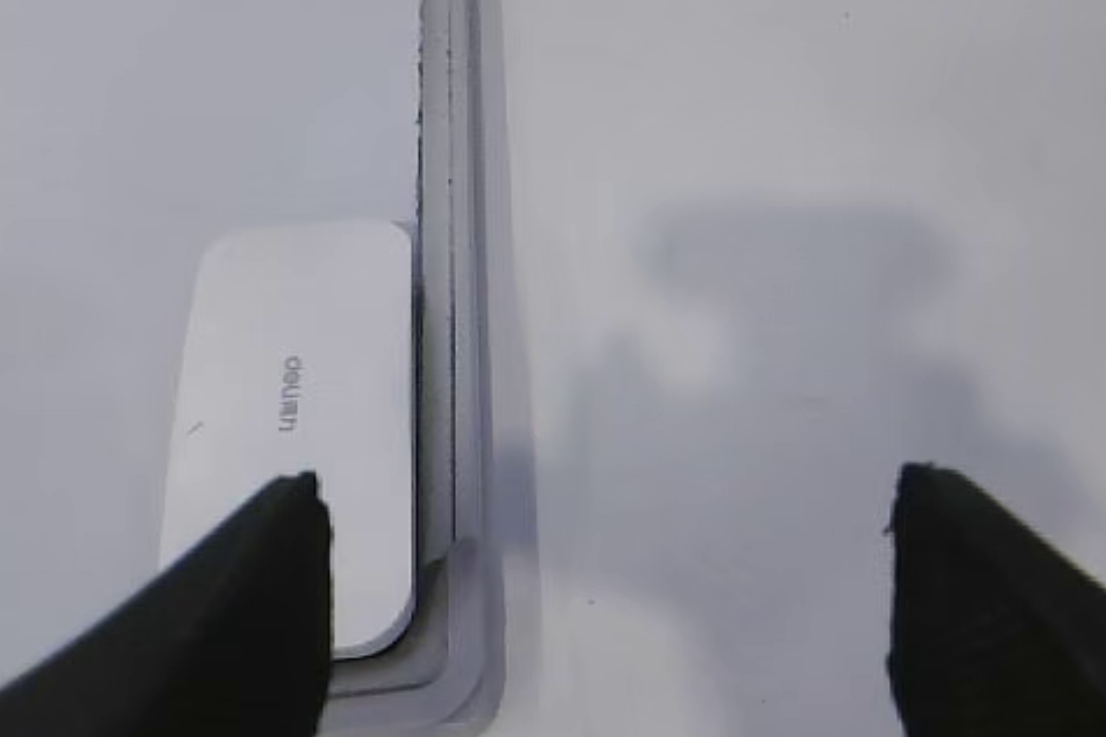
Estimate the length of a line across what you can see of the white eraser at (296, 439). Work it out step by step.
Actual size ≈ 6.0 cm
Endpoints: (173, 439), (412, 439)
Apparent size = 412 − 173 = 239 px
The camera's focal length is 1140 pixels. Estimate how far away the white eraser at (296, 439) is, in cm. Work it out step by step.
Distance = focal length × actual size ÷ apparent size = 1140 × 6.0 ÷ 239 = 28.6 cm
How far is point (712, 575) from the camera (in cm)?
31.5
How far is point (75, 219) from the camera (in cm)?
37.7
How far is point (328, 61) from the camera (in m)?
0.421
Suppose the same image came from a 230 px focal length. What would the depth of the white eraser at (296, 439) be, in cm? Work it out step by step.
Distance = focal length × actual size ÷ apparent size = 230 × 6.0 ÷ 239 = 5.8 cm
